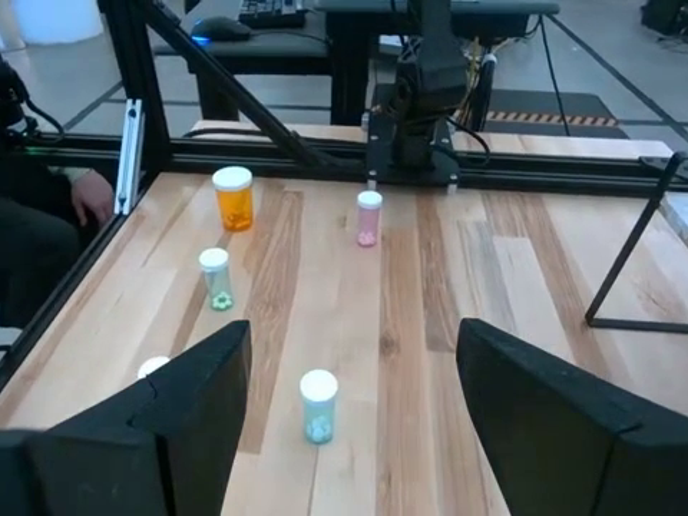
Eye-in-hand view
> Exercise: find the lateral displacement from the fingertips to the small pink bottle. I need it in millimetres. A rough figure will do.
Approximately 49 mm right.
